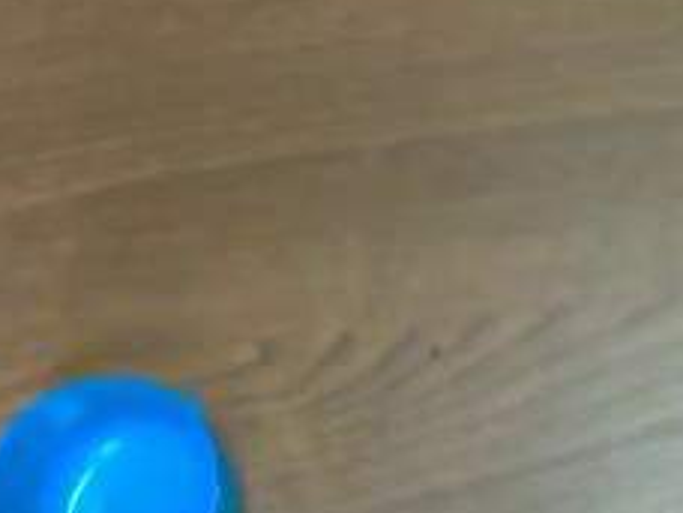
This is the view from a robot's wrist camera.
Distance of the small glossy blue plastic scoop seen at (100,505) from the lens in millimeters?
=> 410
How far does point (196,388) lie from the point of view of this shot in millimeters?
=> 428
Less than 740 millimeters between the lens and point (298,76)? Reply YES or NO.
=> YES
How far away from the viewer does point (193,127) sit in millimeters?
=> 480
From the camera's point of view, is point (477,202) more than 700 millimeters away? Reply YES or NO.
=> NO
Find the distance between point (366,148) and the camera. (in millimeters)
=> 459
